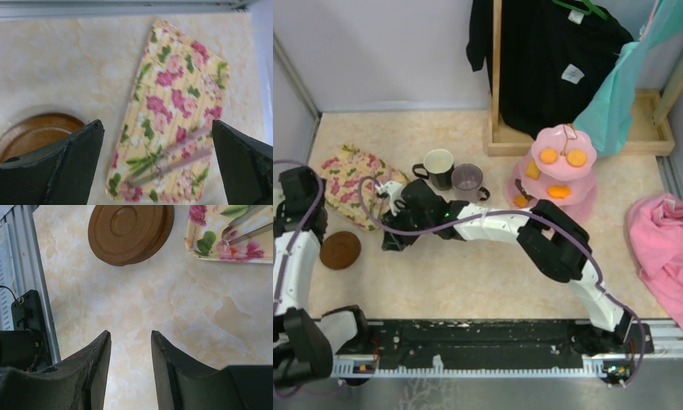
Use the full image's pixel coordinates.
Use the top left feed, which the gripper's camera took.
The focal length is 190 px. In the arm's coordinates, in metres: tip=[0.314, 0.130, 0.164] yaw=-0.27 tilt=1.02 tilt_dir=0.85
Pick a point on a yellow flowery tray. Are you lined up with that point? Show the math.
Yellow flowery tray: at (178, 82)
Going straight down, the gripper lands at: (97, 114)
Error right in the image ≈ 0.147 m
Error up in the image ≈ 0.054 m
Image right, in the arm's axes = (cos(yaw), sin(yaw)) = (cos(-0.27), sin(-0.27)) = (0.964, -0.267)
Image up, in the arm's axes = (-sin(yaw), cos(yaw)) = (0.267, 0.964)
Move = error right × image right + error up × image up = 0.147 × (0.964, -0.267) + 0.054 × (0.267, 0.964) = (0.156, 0.013) m
Target = tip + move = (0.314, 0.130) + (0.156, 0.013) = (0.470, 0.143) m
Length of the move = √(0.156² + 0.013²) = 0.157 m
Lined up (within 0.02 m)? 0.157 ≥ 0.02, so no
